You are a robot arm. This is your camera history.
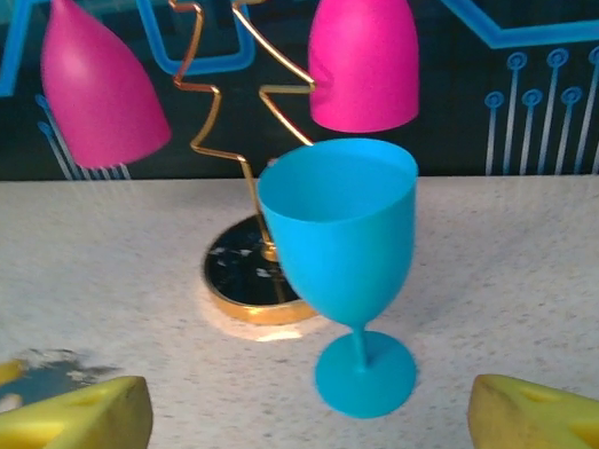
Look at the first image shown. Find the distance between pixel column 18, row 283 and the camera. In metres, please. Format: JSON {"value_m": 0.493}
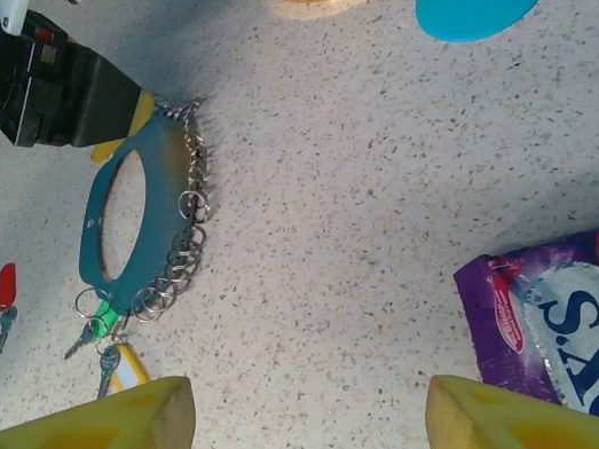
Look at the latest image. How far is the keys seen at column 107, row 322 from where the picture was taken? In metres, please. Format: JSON {"value_m": 0.320}
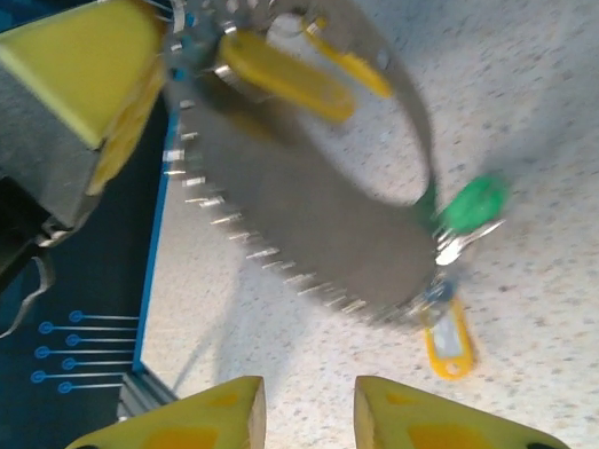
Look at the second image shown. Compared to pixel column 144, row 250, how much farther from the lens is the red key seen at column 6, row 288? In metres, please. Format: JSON {"value_m": 0.075}
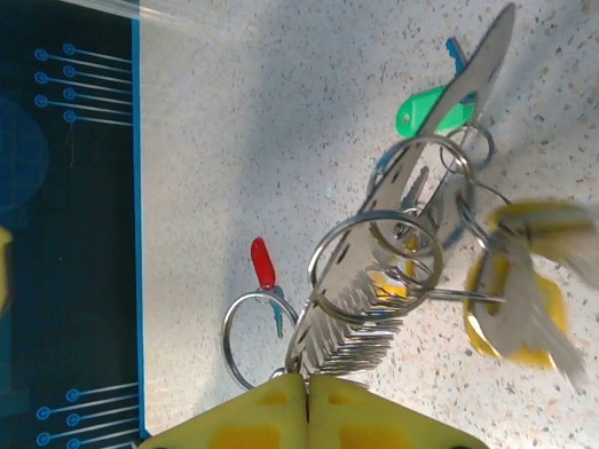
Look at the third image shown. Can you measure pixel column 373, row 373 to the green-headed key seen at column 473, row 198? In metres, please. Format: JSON {"value_m": 0.129}
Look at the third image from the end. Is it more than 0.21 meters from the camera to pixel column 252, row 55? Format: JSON {"value": true}
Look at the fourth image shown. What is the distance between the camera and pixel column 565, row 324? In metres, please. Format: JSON {"value_m": 0.176}
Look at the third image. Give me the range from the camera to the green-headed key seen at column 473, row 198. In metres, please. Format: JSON {"value_m": 0.240}
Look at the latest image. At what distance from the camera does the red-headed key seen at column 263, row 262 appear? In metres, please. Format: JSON {"value_m": 0.370}
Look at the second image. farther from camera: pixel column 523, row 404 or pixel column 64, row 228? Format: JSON {"value": "pixel column 64, row 228"}
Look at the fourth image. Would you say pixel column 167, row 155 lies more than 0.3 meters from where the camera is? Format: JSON {"value": true}
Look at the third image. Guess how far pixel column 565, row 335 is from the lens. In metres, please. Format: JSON {"value_m": 0.198}
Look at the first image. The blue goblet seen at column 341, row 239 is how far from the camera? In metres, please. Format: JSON {"value_m": 0.204}
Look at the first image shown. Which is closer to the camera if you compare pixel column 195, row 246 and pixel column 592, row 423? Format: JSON {"value": "pixel column 592, row 423"}
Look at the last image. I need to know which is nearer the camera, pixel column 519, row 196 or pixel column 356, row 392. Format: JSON {"value": "pixel column 356, row 392"}
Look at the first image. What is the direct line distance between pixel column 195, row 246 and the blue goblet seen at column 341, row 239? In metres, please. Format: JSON {"value_m": 0.320}
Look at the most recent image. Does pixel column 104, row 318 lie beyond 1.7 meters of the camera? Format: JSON {"value": false}
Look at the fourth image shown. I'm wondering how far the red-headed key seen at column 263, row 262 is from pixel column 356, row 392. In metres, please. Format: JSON {"value_m": 0.292}
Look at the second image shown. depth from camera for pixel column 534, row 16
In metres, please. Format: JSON {"value_m": 0.242}
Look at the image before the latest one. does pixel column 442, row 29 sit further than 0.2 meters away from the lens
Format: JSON {"value": true}
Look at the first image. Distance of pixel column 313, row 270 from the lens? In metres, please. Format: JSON {"value_m": 0.223}
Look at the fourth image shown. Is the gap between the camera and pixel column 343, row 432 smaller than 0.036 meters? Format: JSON {"value": false}
